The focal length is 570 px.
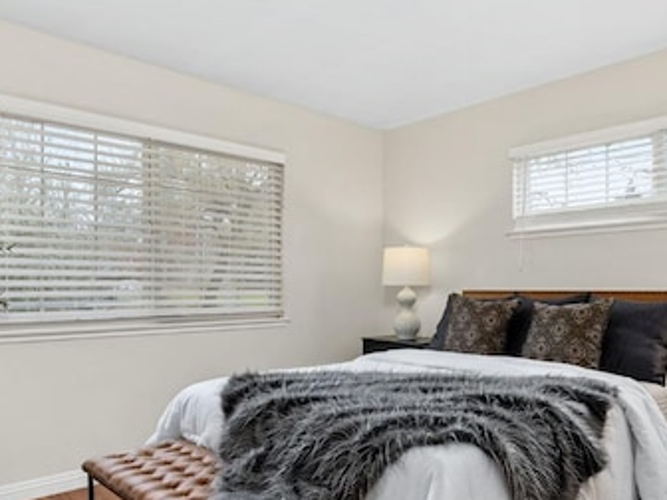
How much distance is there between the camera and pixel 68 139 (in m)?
3.29

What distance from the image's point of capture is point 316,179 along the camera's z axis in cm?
437

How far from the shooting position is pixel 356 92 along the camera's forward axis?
3.97m

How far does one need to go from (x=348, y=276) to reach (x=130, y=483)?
2781 mm

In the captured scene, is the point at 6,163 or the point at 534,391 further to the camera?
the point at 6,163

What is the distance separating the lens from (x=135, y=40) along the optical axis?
10.8 feet

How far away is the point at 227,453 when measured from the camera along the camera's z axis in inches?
76.5

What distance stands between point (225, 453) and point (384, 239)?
302 cm

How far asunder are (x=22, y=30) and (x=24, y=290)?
4.35 ft

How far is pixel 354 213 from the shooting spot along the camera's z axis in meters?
4.60

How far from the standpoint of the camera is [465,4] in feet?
9.05

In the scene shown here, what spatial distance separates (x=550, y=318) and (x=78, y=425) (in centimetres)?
261

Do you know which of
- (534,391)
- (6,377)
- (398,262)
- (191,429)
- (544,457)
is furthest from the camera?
(398,262)

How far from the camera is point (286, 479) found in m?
1.67

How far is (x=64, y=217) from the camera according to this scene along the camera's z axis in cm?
324

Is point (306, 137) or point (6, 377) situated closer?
point (6, 377)

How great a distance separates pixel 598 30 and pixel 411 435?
243 cm

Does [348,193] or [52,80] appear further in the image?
[348,193]

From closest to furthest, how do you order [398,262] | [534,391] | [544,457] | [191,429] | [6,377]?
[544,457] → [534,391] → [191,429] → [6,377] → [398,262]

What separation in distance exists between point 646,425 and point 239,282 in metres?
2.67

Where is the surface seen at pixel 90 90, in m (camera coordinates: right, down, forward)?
(-1.31, -0.86, 3.38)

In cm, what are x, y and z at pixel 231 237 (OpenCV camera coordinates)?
(-66, -7, 390)

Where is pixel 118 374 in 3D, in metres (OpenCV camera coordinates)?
(-1.21, 0.72, 3.36)
